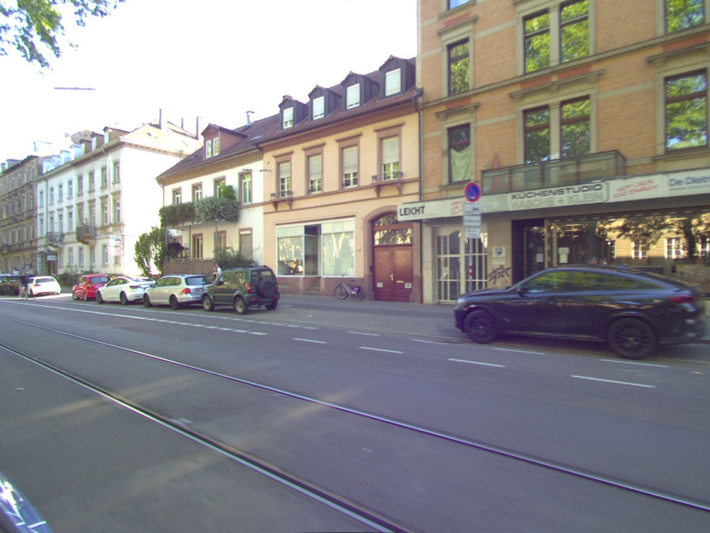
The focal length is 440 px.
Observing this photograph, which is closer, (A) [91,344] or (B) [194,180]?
(A) [91,344]

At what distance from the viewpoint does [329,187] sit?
21.8m

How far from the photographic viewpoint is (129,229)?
1458 inches

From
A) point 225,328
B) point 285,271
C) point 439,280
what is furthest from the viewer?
point 285,271

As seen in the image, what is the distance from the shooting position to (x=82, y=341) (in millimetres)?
9842

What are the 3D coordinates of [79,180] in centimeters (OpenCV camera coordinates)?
(-2728, -826, 4372)

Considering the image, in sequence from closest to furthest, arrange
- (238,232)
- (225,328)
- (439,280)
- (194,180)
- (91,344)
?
(91,344) < (225,328) < (439,280) < (238,232) < (194,180)

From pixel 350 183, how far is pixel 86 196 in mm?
30473

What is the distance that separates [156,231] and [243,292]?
63.5ft

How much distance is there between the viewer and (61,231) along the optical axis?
4774 cm

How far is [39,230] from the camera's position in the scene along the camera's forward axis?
51.4 metres

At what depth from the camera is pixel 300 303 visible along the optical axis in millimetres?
20290

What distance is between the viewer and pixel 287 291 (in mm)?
23662

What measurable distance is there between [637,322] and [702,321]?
94cm

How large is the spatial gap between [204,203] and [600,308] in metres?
22.6

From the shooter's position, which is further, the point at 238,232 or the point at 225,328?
the point at 238,232

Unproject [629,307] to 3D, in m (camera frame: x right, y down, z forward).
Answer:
(5.04, 0.72, 8.15)

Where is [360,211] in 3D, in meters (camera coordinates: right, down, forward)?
(0.26, -2.50, 20.55)

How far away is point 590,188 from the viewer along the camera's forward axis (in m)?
12.7

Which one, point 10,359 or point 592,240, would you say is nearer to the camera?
point 10,359

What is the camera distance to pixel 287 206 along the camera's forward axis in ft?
77.5

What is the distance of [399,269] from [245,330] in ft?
29.1

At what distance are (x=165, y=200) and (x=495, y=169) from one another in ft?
83.4
